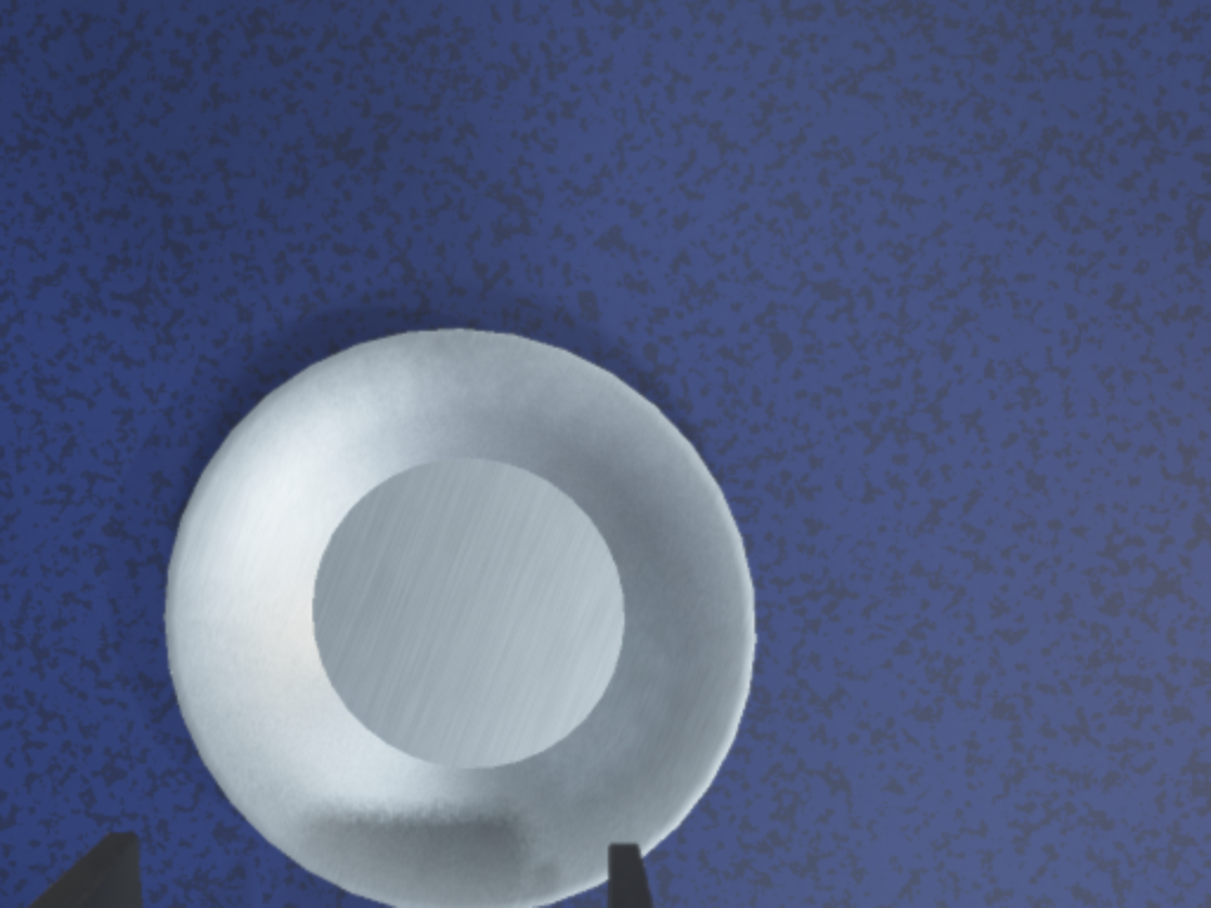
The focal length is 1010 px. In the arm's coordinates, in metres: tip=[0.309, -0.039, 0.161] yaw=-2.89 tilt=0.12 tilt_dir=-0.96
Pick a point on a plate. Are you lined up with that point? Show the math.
Plate: pixel (460, 620)
Where the gripper would land: (506, 658)
Gap right in the picture ≈ -0.013 m
Gap up in the picture ≈ 0.011 m
Picture right, in the arm's axes = (cos(yaw), sin(yaw)) = (cos(-2.89), sin(-2.89)) = (-0.969, -0.249)
Picture up, in the arm's axes = (-sin(yaw), cos(yaw)) = (0.249, -0.969)
Move = gap right × picture right + gap up × picture up = -0.013 × (-0.969, -0.249) + 0.011 × (0.249, -0.969) = (0.015, -0.007) m
New position = tip + move = (0.309, -0.039) + (0.015, -0.007) = (0.324, -0.046) m
Distance to move = √(0.015² + (-0.007)²) = 0.017 m
Lined up (within 0.02 m)? 0.017 < 0.02, so yes
